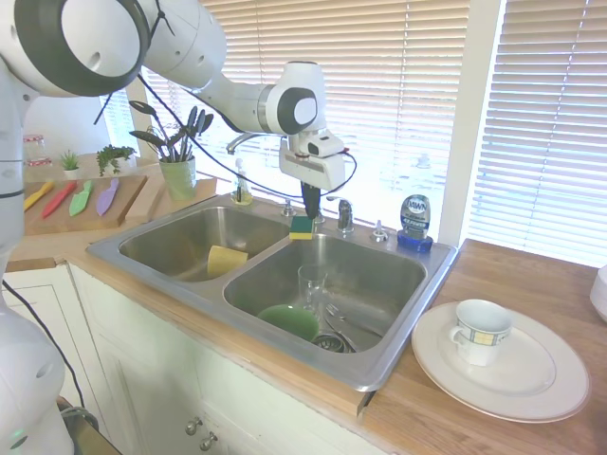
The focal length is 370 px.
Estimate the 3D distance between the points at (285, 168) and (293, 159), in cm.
4.2
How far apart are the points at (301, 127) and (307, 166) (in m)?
0.138
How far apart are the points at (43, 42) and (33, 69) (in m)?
0.044
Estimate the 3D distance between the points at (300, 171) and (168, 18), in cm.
45.9
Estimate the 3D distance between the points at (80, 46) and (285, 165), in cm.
59.6
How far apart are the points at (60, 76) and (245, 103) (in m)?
0.400
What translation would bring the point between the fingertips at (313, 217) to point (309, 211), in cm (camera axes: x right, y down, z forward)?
-1.0, -1.3, -1.6
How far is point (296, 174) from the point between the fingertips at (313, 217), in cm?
11.3
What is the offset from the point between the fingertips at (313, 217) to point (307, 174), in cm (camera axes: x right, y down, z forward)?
-1.5, -9.3, -7.6
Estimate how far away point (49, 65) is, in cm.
31.4
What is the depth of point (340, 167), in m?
0.766
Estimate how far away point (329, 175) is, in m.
0.756
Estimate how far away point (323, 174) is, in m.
0.776
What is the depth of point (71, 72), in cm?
31.7
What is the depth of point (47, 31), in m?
0.297
